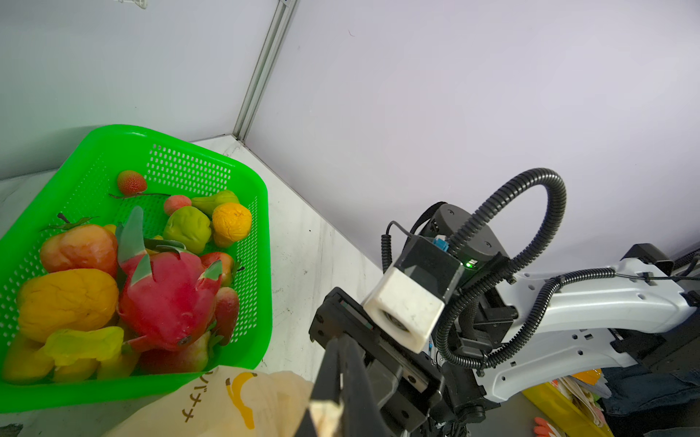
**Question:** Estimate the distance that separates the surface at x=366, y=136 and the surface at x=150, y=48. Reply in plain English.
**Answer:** distance from the surface at x=366, y=136 to the surface at x=150, y=48 is roughly 459mm

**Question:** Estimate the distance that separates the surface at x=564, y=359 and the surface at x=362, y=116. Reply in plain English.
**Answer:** distance from the surface at x=564, y=359 to the surface at x=362, y=116 is roughly 580mm

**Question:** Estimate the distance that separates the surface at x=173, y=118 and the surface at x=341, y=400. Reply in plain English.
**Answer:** distance from the surface at x=173, y=118 to the surface at x=341, y=400 is roughly 655mm

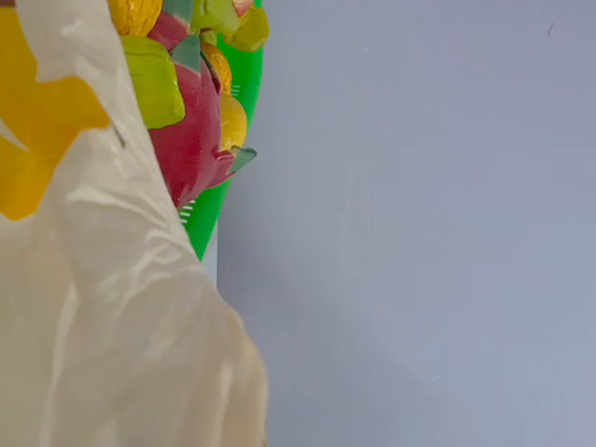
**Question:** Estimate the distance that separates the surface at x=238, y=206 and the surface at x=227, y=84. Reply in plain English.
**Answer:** distance from the surface at x=238, y=206 to the surface at x=227, y=84 is roughly 365mm

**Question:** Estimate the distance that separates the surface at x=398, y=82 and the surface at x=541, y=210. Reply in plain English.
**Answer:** distance from the surface at x=398, y=82 to the surface at x=541, y=210 is roughly 219mm

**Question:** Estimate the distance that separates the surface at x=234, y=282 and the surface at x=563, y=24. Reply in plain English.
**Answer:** distance from the surface at x=234, y=282 to the surface at x=563, y=24 is roughly 503mm

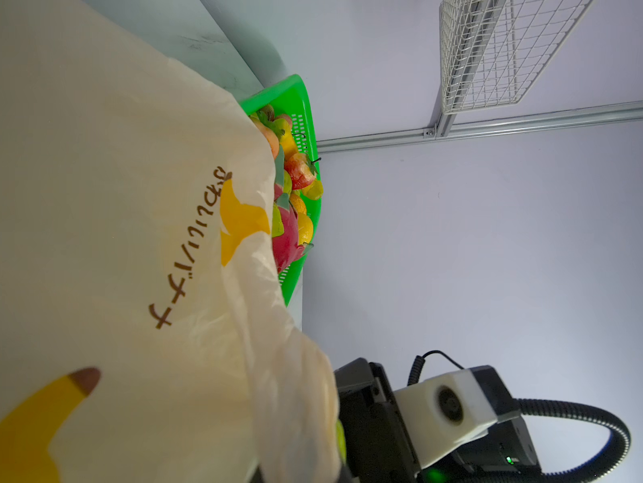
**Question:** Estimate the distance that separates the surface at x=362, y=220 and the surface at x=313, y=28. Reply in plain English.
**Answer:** distance from the surface at x=362, y=220 to the surface at x=313, y=28 is roughly 498mm

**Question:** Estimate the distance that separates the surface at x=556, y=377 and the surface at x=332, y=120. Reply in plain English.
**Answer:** distance from the surface at x=556, y=377 to the surface at x=332, y=120 is roughly 825mm

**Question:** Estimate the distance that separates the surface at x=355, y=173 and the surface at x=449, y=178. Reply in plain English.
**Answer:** distance from the surface at x=355, y=173 to the surface at x=449, y=178 is roughly 264mm

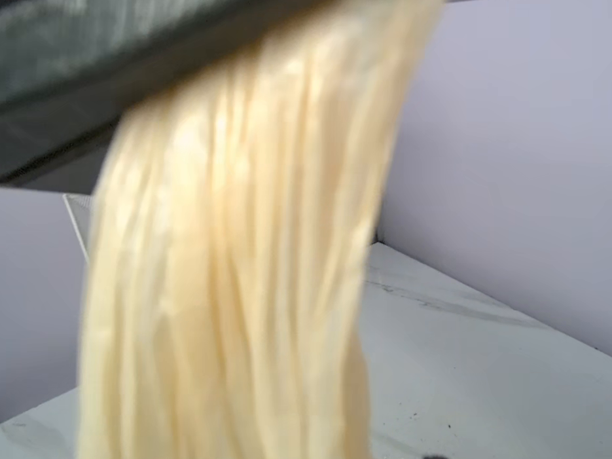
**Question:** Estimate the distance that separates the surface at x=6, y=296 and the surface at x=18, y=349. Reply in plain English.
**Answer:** distance from the surface at x=6, y=296 to the surface at x=18, y=349 is roughly 75mm

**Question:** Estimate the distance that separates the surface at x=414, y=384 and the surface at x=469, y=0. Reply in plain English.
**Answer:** distance from the surface at x=414, y=384 to the surface at x=469, y=0 is roughly 431mm

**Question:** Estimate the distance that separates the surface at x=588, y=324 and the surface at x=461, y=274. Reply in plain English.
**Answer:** distance from the surface at x=588, y=324 to the surface at x=461, y=274 is roughly 180mm

